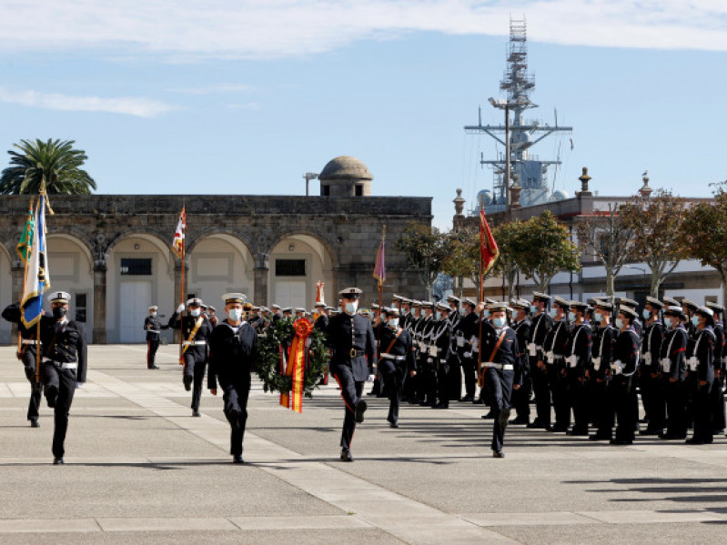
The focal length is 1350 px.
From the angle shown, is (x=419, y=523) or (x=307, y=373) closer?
(x=419, y=523)

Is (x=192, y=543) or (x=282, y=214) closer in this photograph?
(x=192, y=543)

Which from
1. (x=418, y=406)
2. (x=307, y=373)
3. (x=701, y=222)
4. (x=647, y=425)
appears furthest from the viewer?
(x=701, y=222)

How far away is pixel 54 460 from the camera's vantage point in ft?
46.2

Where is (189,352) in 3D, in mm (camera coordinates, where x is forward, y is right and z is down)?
(22101, -2851, 1314)

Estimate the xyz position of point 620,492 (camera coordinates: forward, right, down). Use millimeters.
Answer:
(12193, 2337, 1998)

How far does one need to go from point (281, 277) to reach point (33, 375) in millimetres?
46825

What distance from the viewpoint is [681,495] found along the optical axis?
12.1 metres

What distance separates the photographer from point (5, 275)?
61.8 m

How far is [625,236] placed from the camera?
57.9m

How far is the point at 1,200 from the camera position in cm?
5916

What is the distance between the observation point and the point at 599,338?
17.8 metres

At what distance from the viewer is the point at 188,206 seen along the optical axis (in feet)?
198

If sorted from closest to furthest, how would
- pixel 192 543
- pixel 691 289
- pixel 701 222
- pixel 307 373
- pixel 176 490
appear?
pixel 192 543, pixel 176 490, pixel 307 373, pixel 701 222, pixel 691 289

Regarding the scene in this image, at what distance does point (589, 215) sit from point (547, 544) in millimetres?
64566

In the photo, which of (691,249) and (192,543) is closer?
(192,543)

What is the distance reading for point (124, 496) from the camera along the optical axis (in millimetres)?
11634

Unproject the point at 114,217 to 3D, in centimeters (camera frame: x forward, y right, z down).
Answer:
(6024, -1115, -244)

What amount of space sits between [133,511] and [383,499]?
2.20 meters

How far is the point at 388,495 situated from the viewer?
1194 centimetres

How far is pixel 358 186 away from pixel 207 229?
9942 mm

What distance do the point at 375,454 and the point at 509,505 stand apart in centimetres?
419

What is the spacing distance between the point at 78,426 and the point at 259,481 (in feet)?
21.9
